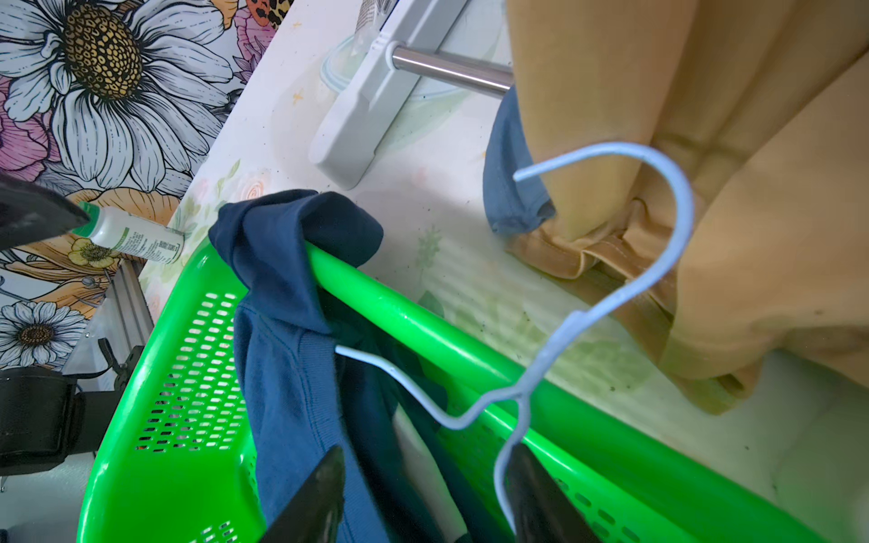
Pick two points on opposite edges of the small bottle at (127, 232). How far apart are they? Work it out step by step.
True span ≈ 4.8 cm
Opposite edges: (122, 252), (133, 215)
Span in pixels = sqrt((133 - 122)^2 + (252 - 215)^2) = 39 px
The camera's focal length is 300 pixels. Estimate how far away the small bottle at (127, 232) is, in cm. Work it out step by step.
Distance = focal length * true span / span in pixels = 300 * 4.8 / 39 = 36.9 cm
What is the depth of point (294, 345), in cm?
16.9
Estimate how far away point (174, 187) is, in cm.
53.8
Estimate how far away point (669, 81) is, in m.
0.09
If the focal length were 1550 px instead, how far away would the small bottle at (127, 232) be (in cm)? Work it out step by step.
Distance = focal length * true span / span in pixels = 1550 * 4.8 / 39 = 190.8 cm
